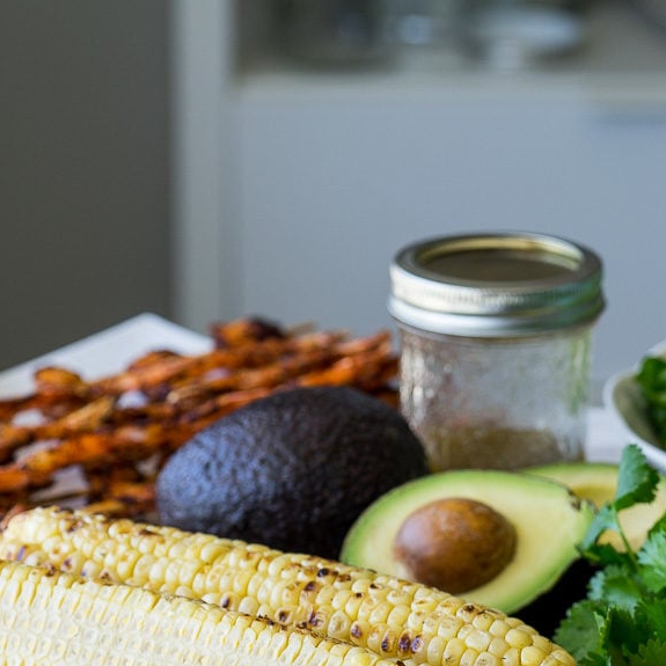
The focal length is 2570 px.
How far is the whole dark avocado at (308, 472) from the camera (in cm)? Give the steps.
Endpoints: (159, 522), (426, 459)
True size ~ 8.8 cm
Size in the image = sqrt((426 - 159)**2 + (522 - 459)**2) = 274 px
Depth = focal length * true size / size in the image = 2570 * 8.8 / 274 = 82.5 cm
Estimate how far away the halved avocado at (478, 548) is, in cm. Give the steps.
Endpoints: (368, 506), (581, 574)
True size ~ 6.8 cm
Size in the image = sqrt((581 - 368)**2 + (574 - 506)**2) = 224 px
Depth = focal length * true size / size in the image = 2570 * 6.8 / 224 = 78.0 cm
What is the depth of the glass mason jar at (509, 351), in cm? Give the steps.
Endpoints: (496, 232), (496, 469)
True size ~ 8.1 cm
Size in the image = 469 - 232 = 237 px
Depth = focal length * true size / size in the image = 2570 * 8.1 / 237 = 87.8 cm
